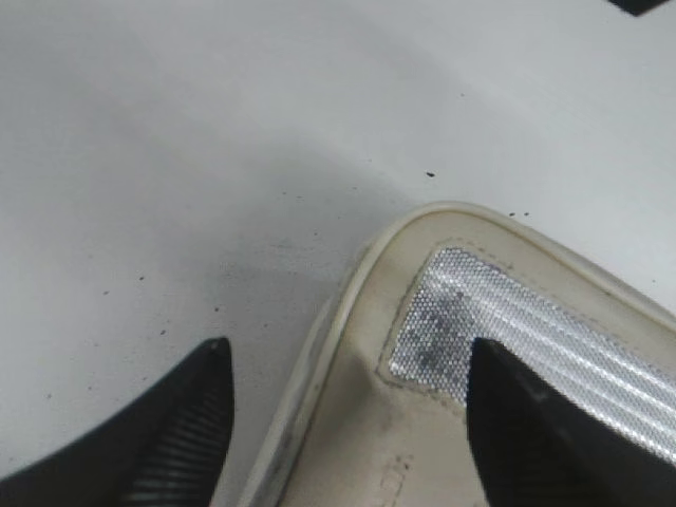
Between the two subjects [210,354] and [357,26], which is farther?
[357,26]

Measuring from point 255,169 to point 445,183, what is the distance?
0.112 metres

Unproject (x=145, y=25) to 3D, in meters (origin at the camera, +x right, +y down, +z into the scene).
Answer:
(-0.114, -0.124, 0.309)

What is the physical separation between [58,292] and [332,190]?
15.4 centimetres

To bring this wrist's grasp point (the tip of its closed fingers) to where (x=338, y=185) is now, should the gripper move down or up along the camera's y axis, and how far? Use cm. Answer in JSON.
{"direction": "up", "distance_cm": 6.5}

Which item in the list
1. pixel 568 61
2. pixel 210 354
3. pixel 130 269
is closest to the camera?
pixel 210 354

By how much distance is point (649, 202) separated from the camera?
319 mm

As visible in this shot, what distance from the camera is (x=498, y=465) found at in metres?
0.101

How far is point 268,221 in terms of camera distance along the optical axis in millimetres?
292

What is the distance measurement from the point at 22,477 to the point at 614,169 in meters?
0.337

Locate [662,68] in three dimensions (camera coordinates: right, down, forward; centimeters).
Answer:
(21.0, -10.9, 33.9)

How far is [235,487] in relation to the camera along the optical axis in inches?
10.32

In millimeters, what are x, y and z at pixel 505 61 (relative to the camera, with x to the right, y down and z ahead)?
(105, -110, 329)

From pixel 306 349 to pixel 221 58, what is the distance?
0.177m

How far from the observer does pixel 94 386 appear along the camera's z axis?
264 millimetres

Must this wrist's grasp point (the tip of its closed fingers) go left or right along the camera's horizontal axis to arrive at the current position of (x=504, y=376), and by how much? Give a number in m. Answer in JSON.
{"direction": "right", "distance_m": 0.029}

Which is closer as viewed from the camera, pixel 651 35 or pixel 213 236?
pixel 213 236

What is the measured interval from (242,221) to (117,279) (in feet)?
0.235

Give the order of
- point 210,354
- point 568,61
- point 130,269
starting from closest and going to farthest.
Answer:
point 210,354, point 130,269, point 568,61

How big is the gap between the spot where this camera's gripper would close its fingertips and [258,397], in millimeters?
166

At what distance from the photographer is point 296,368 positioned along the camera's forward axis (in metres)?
0.277

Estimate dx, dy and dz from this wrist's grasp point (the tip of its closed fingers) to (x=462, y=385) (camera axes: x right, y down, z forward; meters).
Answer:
(0.058, 0.037, 0.134)

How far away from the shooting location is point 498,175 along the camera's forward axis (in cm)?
31.2

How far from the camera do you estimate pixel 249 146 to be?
30.1cm

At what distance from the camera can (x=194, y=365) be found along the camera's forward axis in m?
0.101

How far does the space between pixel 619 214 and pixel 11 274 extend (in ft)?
1.123
